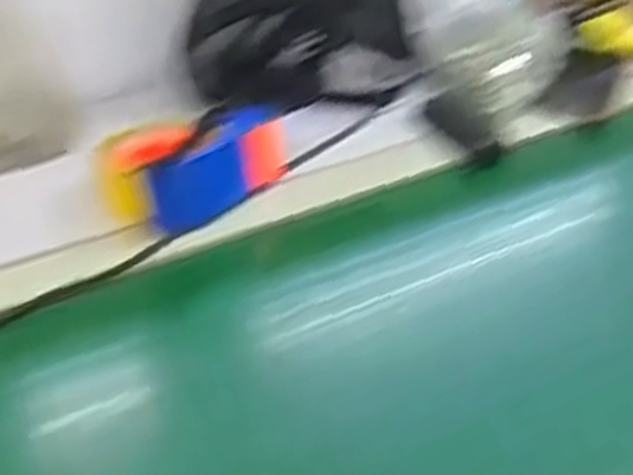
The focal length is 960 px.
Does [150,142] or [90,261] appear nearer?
[90,261]

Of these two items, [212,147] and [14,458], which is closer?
[212,147]

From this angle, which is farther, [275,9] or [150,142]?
[275,9]

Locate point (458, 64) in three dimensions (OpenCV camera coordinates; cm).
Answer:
(14.7, -17.9, 100.4)

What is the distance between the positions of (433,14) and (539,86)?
0.134 metres

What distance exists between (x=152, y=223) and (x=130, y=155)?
0.074 m

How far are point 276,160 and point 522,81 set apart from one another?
286 mm

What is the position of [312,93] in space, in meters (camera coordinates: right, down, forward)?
(-0.005, -0.157, 1.050)

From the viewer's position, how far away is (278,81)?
1.036m

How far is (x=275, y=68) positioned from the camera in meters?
1.037

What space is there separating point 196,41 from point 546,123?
365 mm

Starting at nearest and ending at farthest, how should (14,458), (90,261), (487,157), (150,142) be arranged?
1. (90,261)
2. (150,142)
3. (487,157)
4. (14,458)

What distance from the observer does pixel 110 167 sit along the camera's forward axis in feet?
2.619

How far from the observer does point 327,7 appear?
1.038 m

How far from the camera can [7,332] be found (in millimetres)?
1021

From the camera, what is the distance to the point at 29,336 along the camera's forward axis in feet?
3.398

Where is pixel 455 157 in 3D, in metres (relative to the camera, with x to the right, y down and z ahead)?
(0.136, -0.078, 0.946)

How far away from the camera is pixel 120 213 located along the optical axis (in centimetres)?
77.7

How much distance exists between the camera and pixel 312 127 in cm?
101.6

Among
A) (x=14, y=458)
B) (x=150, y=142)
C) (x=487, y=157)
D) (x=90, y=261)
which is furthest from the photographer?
(x=14, y=458)

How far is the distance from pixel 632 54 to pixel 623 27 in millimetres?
33

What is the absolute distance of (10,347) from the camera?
103.6 centimetres

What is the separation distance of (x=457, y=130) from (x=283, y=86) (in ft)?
0.672
